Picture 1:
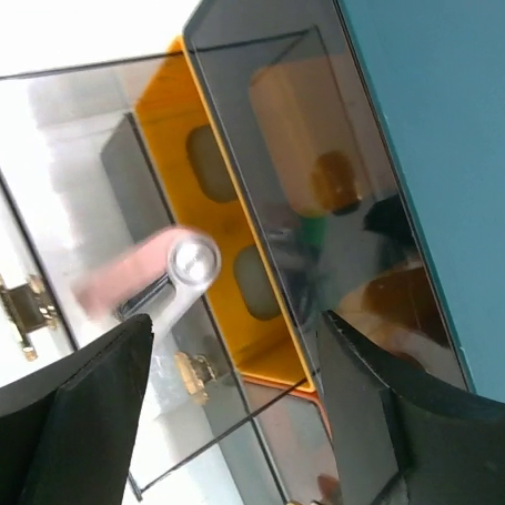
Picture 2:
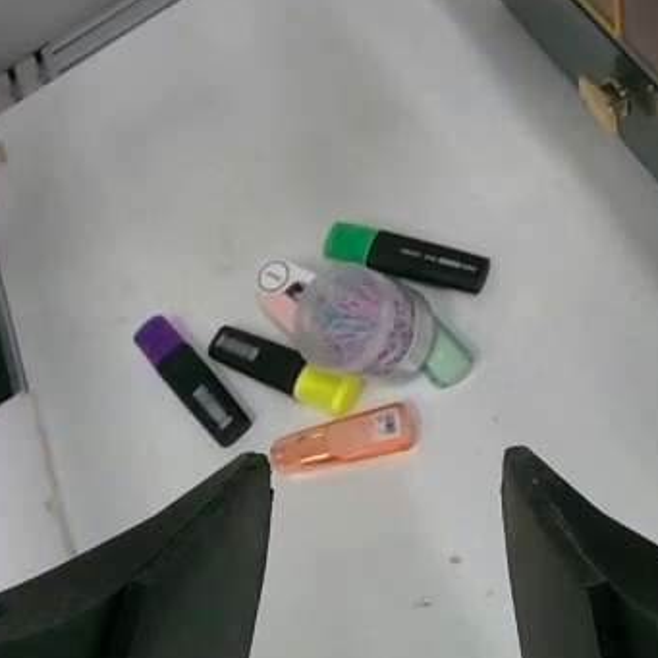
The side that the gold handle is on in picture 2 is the right.
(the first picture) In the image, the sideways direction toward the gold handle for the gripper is left.
